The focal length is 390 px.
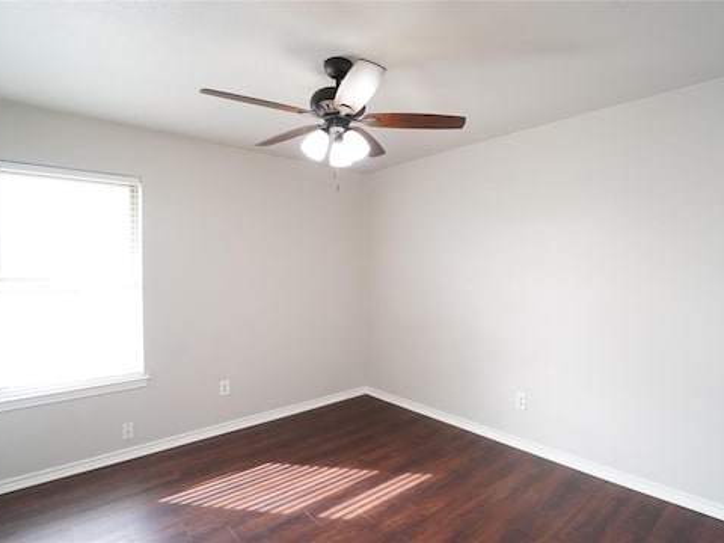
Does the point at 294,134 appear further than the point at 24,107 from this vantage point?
No

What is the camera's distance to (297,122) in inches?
117

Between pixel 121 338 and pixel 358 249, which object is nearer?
pixel 121 338

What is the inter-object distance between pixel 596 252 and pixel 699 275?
59cm

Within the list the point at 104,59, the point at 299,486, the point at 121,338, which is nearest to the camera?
the point at 104,59

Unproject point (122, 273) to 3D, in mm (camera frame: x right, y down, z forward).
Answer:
(-1815, 17, 3139)

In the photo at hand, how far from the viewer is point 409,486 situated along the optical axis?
8.50 ft

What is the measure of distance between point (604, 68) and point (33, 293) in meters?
3.82

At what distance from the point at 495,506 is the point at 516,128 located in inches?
105

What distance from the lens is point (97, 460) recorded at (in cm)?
297

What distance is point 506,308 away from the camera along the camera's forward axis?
3193mm

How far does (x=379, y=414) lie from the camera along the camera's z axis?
12.8 ft

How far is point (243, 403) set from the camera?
3.66m

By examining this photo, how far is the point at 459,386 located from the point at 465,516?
139 cm

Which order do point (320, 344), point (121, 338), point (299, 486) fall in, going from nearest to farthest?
point (299, 486) < point (121, 338) < point (320, 344)

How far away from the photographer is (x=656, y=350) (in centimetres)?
236

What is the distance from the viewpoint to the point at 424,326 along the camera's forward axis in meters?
3.91

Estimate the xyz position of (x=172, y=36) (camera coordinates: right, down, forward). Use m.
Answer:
(-0.88, -1.10, 1.91)

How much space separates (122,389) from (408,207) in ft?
9.58

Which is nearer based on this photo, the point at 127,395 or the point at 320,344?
the point at 127,395

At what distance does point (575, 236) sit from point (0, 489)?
13.7 feet

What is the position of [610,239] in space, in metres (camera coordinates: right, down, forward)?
(1.70, -0.22, 2.58)

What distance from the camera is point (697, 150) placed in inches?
86.4
